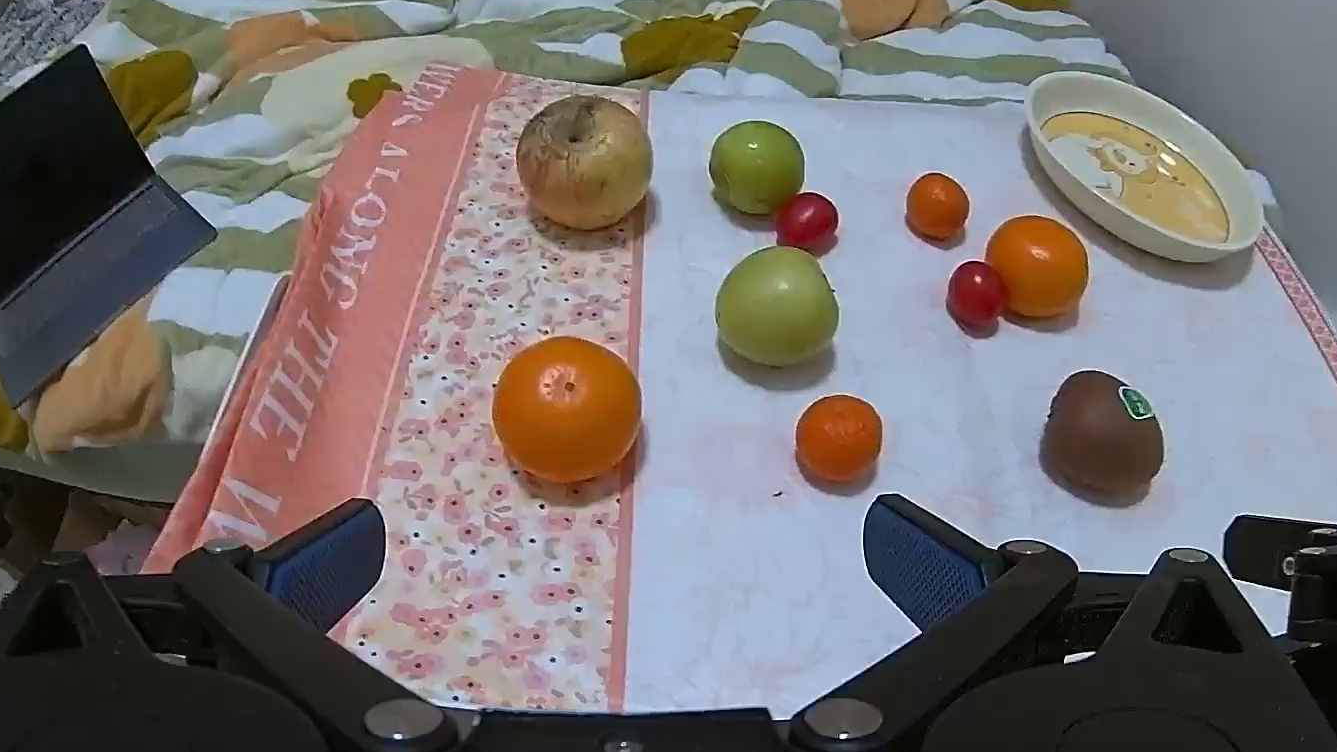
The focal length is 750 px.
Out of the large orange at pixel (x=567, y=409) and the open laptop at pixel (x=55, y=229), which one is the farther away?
The open laptop

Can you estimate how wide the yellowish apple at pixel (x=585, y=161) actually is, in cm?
7.0cm

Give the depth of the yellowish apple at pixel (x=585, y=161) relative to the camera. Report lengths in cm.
36.5cm

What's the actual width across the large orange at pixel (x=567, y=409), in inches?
2.3in

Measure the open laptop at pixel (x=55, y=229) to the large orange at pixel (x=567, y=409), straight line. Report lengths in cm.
79.6cm

